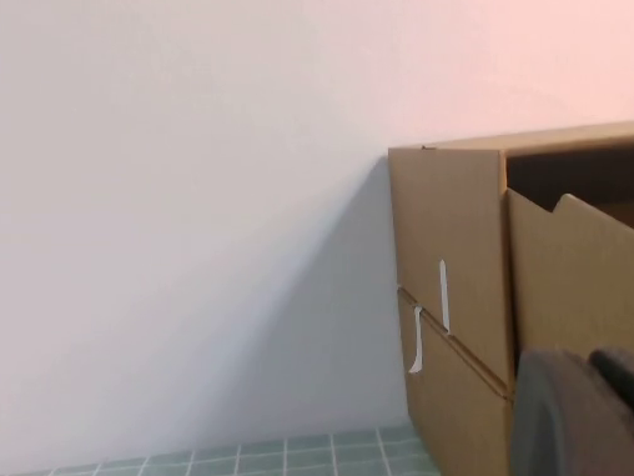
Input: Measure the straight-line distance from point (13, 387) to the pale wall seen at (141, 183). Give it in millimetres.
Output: ~247 millimeters.
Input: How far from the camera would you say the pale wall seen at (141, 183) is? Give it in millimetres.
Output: ~733 millimeters.
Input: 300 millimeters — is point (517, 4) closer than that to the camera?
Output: Nope.
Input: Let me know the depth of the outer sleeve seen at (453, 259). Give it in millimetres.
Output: ~548 millimeters.
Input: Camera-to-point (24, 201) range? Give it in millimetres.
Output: ~728 millimeters.
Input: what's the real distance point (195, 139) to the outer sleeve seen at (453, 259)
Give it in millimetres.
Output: ~302 millimeters.
